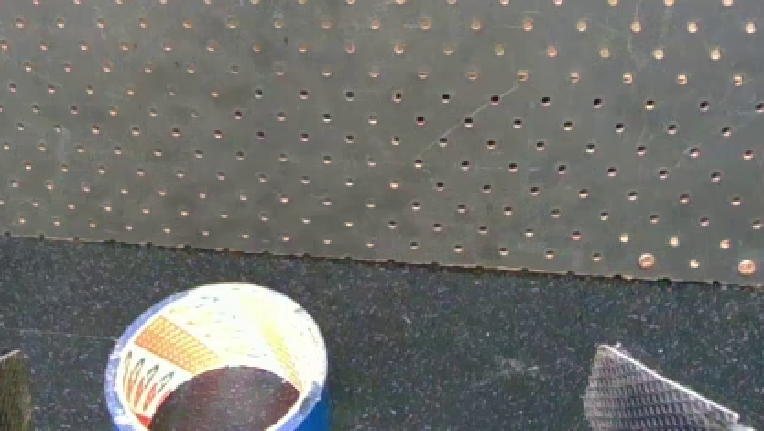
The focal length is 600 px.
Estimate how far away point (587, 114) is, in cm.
30.5
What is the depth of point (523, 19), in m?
0.294
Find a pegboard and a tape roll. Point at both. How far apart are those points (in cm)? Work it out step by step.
Pegboard: at (523, 55), depth ≈ 30.0 cm
Tape roll: at (222, 329), depth ≈ 27.9 cm
Difference in the image plane ≈ 19.7 cm
Depth difference = 30.0 − 27.9 = 2.1 cm
Total distance = √(difference in the image plane² + depth difference²) = √(19.7² + 2.1²) = 19.8 cm
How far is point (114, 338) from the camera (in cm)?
31.8
